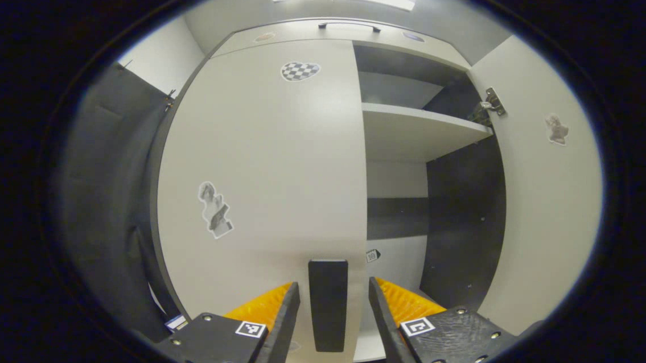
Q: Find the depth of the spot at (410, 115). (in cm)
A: 21.9 centimetres
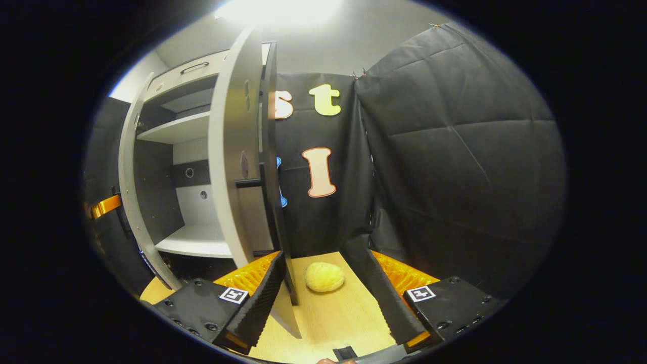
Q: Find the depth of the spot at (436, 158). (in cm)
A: 47.6 centimetres
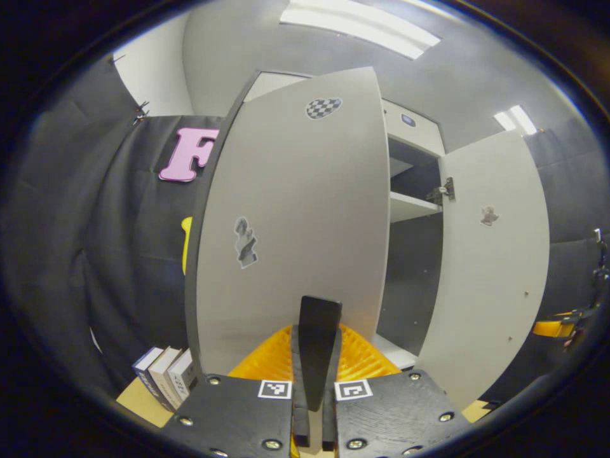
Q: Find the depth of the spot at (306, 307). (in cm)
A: 13.1 centimetres
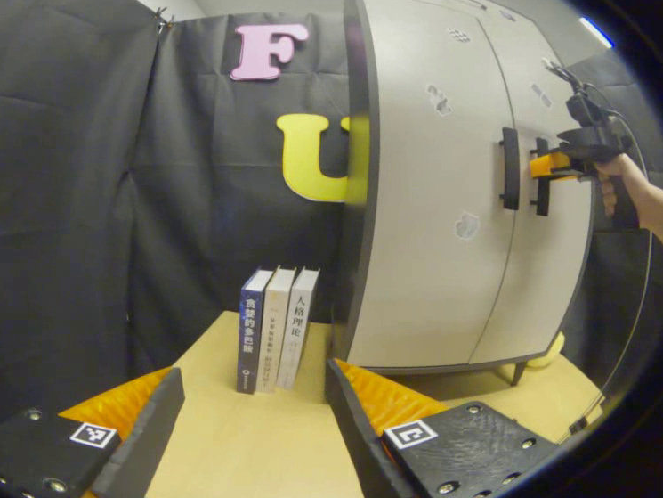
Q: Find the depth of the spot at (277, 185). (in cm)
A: 88.9 centimetres
